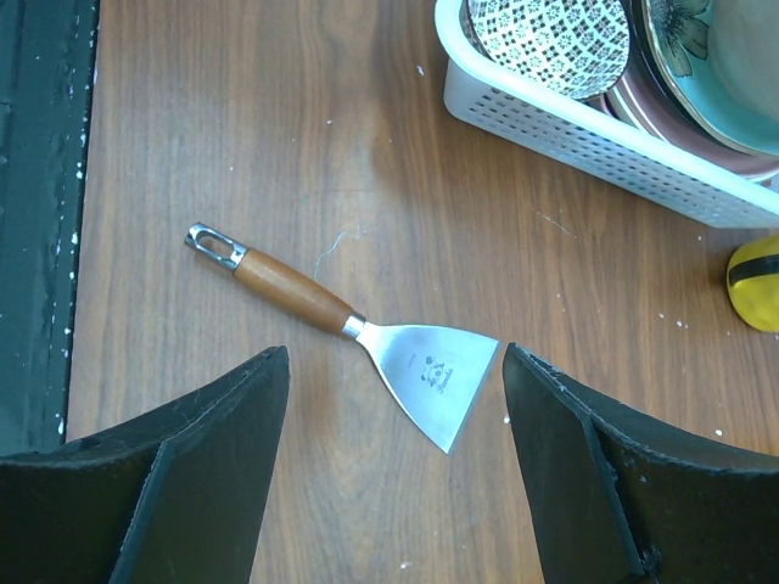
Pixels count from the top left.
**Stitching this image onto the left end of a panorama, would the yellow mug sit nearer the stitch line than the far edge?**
yes

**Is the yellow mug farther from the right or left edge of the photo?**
left

